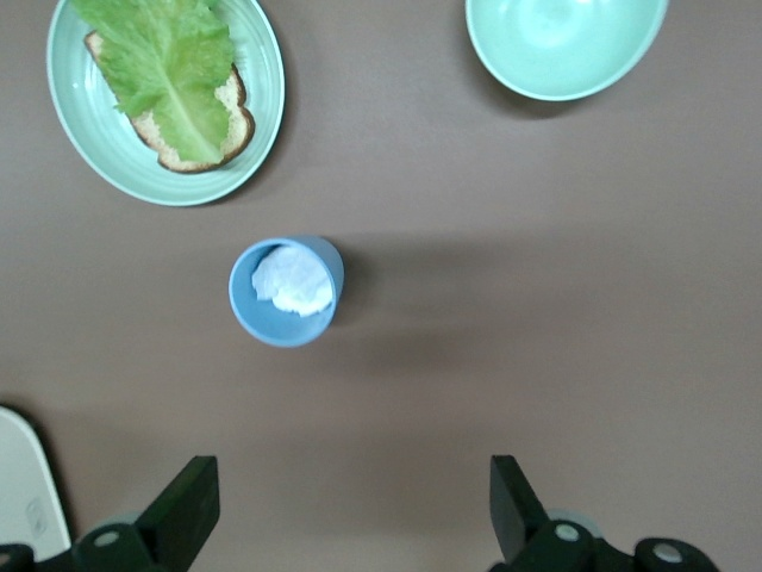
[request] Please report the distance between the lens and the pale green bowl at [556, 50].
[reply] 0.360 m.
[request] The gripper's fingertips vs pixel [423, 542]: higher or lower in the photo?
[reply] Higher.
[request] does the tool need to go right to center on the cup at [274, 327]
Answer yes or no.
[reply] No.
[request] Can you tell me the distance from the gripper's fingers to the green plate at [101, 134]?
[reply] 0.388 m.
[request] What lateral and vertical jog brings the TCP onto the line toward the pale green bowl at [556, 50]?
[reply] 0.145 m to the right / 0.233 m up.
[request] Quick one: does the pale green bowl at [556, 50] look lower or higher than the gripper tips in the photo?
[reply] Higher.
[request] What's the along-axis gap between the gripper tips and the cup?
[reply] 0.205 m.
